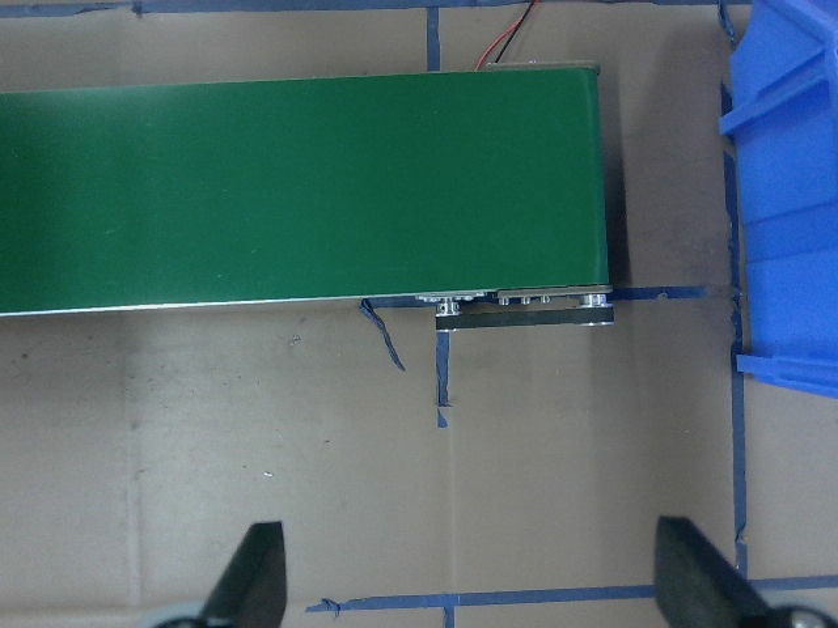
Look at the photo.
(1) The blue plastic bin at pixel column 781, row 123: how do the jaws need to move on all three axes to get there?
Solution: right 24 cm; up 16 cm; forward 28 cm
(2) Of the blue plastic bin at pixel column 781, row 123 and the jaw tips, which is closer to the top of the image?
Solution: the blue plastic bin at pixel column 781, row 123
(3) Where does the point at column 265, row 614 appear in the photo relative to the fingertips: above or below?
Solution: below
